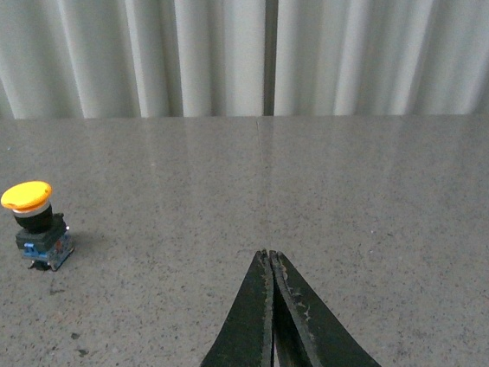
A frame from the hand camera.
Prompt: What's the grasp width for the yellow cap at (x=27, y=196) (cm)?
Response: 3.6 centimeters

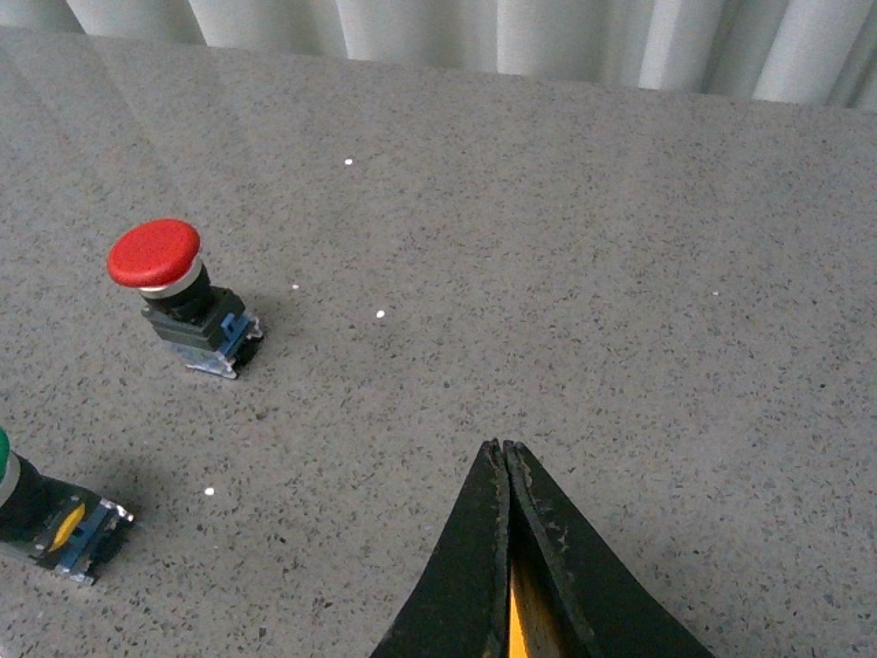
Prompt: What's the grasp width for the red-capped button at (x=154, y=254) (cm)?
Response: 3.7 centimeters

